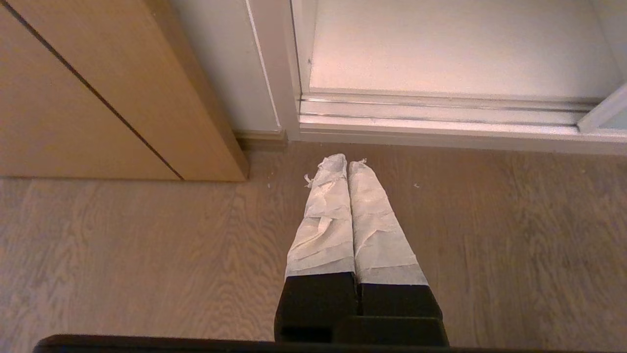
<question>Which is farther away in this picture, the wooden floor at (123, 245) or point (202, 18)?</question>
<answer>wooden floor at (123, 245)</answer>
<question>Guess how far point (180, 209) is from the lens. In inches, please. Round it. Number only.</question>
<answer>30</answer>
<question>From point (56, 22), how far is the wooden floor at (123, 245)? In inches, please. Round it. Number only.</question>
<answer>21</answer>
